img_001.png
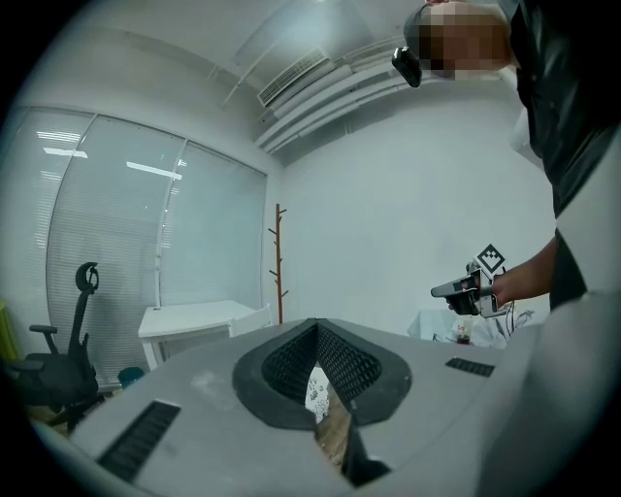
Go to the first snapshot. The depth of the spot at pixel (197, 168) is 3.6 ft.
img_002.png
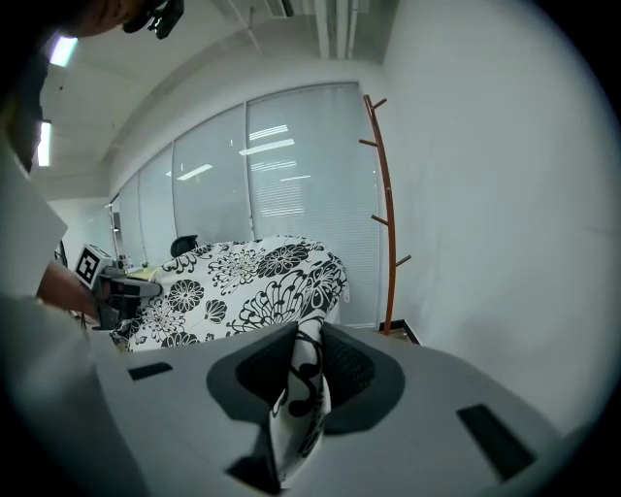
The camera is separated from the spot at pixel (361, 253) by 3.8 ft.
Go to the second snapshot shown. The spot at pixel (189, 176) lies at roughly 3.6 ft from the camera.
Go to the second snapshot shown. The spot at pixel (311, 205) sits 3.6 ft from the camera.
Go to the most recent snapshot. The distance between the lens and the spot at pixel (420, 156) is 2.3 ft.
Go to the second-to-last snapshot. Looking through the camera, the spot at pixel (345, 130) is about 4.7 ft away.
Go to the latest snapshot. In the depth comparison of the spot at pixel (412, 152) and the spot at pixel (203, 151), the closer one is the spot at pixel (412, 152).
